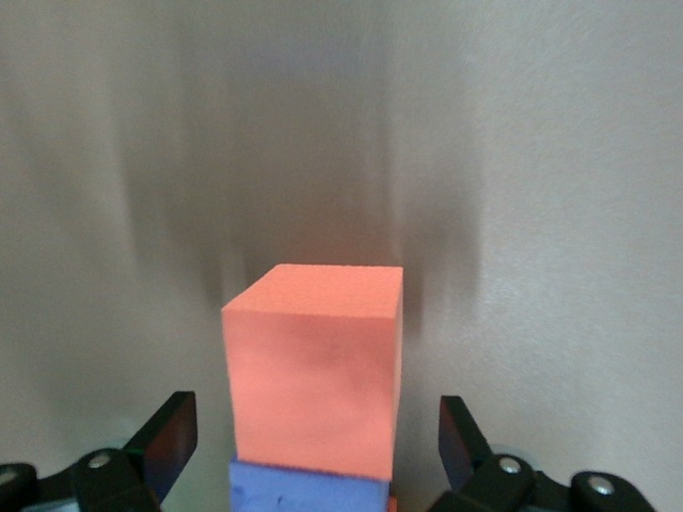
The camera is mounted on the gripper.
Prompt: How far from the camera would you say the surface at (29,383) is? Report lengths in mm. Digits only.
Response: 238

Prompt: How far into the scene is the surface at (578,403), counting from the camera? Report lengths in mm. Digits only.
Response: 183

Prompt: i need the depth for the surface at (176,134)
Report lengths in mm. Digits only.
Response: 188

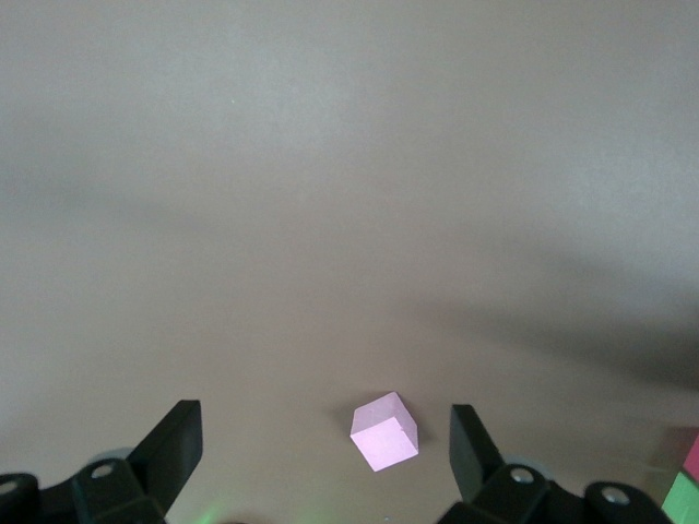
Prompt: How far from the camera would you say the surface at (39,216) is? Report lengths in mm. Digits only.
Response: 562

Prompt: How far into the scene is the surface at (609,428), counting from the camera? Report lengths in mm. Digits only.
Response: 543

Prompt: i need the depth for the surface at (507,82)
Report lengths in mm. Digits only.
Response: 459

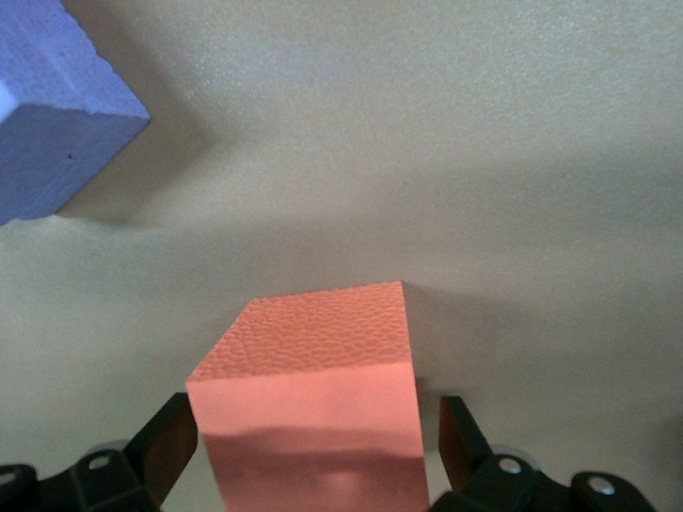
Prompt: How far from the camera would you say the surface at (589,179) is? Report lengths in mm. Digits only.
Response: 139

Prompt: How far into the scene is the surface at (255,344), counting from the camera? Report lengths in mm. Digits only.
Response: 121

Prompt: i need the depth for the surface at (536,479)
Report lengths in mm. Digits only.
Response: 101

